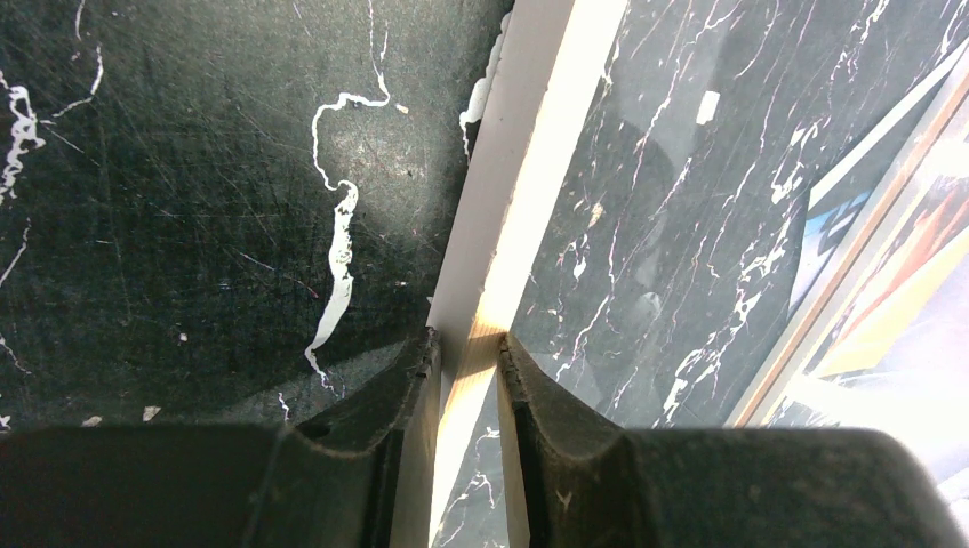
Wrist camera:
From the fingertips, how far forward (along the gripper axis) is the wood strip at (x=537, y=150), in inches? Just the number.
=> 0.6
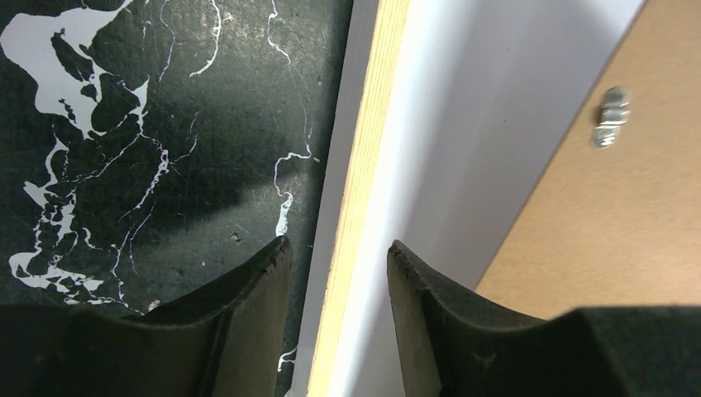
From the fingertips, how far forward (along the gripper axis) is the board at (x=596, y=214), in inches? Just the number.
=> 0.3
